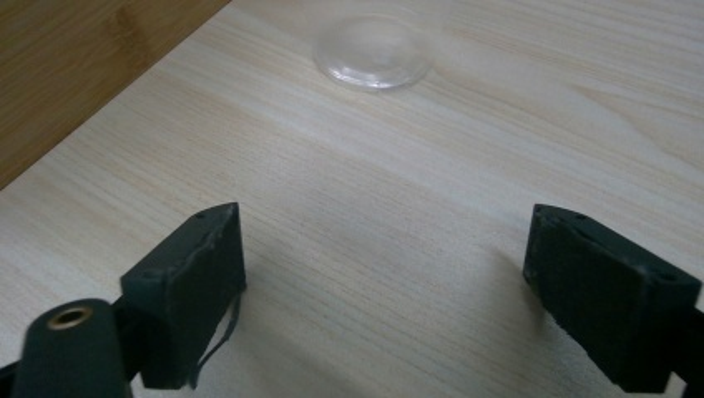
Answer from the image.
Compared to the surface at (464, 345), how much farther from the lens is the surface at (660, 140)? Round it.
The surface at (660, 140) is farther by 3 centimetres.
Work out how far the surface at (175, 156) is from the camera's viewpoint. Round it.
Around 12 centimetres.
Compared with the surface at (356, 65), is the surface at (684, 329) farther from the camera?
No.
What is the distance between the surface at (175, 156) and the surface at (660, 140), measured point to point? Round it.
Just about 17 centimetres.
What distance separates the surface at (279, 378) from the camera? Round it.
It's about 9 centimetres away.
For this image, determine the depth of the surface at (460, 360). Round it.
The surface at (460, 360) sits about 9 centimetres away.
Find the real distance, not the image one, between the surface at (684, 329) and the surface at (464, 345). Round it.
~5 centimetres
